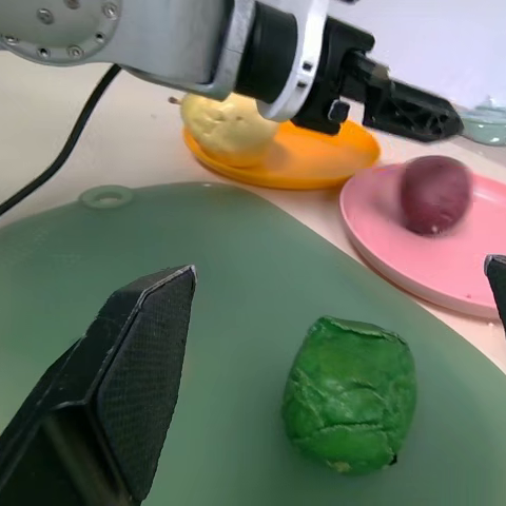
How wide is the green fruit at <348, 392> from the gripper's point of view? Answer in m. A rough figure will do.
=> 0.05 metres.
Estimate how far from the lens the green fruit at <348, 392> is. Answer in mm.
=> 151 millimetres.
